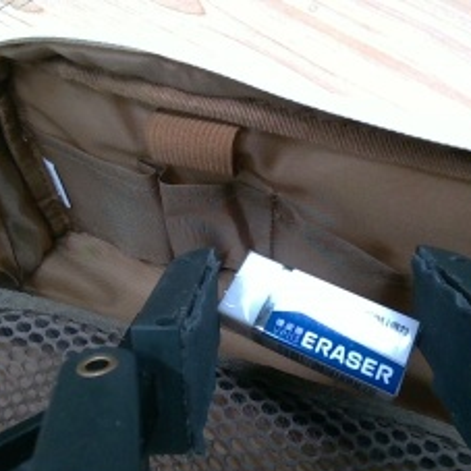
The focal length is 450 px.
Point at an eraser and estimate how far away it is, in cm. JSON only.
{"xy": [347, 337], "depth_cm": 8.3}
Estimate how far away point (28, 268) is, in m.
0.176
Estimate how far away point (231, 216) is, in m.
0.150
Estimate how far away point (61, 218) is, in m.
0.180
